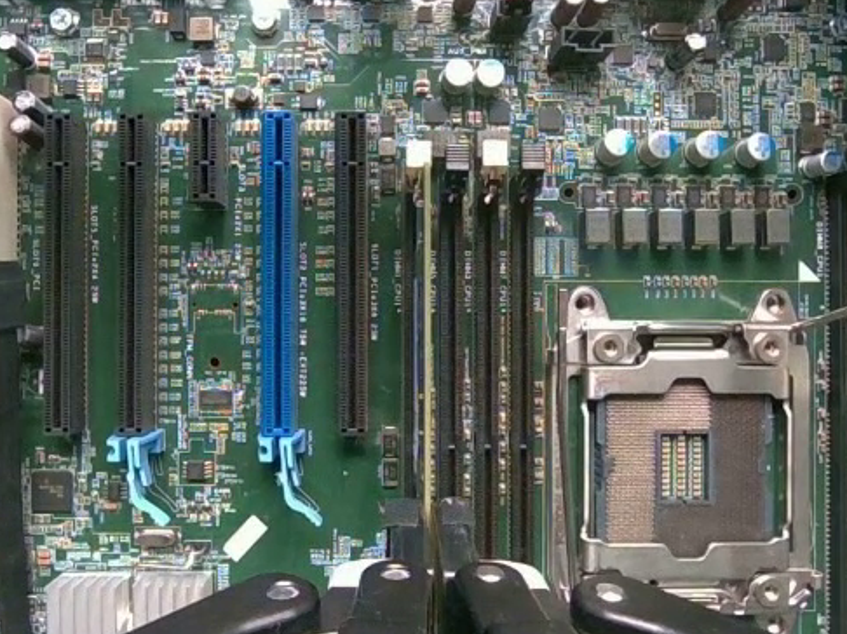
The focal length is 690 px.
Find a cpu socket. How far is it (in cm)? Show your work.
Pixel: (689, 417)
Edges: (576, 463), (813, 455)
Span in pixels = √((813 - 576)² + (463 - 455)²) = 237 px
Actual span ≈ 7.2 cm
Depth = focal length · actual span / span in pixels = 690 · 7.2 / 237 = 21.0 cm
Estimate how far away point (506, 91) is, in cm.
20.3
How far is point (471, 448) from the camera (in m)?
0.200
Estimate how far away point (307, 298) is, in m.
0.202
